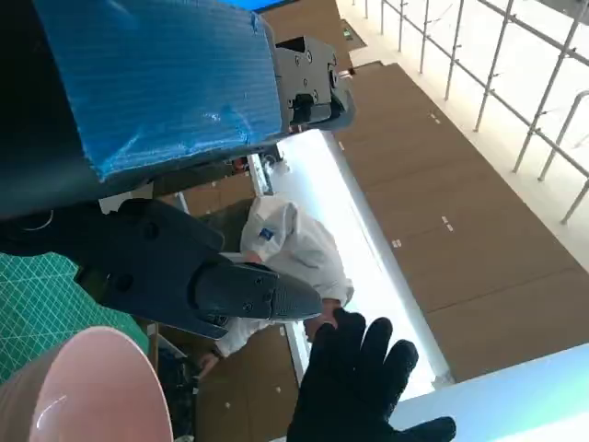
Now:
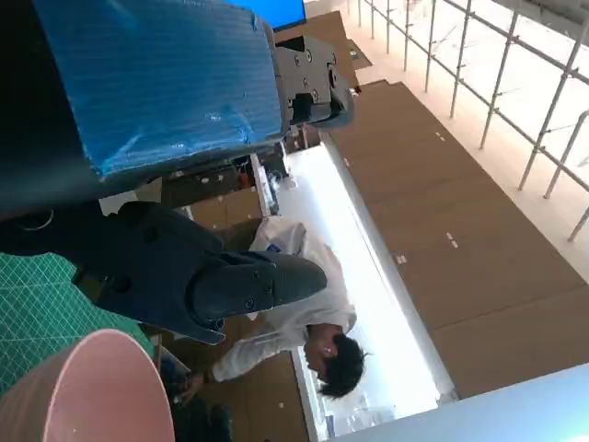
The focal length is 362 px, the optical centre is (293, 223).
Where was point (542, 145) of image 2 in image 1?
[537, 126]
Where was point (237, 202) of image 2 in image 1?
[231, 187]
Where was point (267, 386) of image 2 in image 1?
[264, 371]
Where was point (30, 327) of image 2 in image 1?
[16, 325]
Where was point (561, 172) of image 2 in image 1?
[556, 154]
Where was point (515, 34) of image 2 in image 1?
[512, 13]
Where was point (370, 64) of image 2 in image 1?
[364, 45]
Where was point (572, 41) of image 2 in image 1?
[571, 20]
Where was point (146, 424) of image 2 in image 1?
[143, 424]
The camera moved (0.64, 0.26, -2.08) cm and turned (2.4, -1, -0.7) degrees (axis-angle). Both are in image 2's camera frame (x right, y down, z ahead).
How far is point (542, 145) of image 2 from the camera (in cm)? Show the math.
Same point in image 1: (537, 126)
Lens distortion: small
Corrected for the turn = (537, 126) rotated by (-2.4, 1, 0.7) degrees = (545, 144)
Parallax in x = 545 − 542 = 3 px, too small to triangulate
Estimated depth ≈ 269.4 cm
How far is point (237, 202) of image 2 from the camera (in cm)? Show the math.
Same point in image 1: (231, 187)
Lens distortion: small
Corrected for the turn = (231, 187) rotated by (-2.4, 1, 0.7) degrees = (238, 202)
Parallax in x = 238 − 237 = 1 px, too small to triangulate
Estimated depth ≈ 276.1 cm
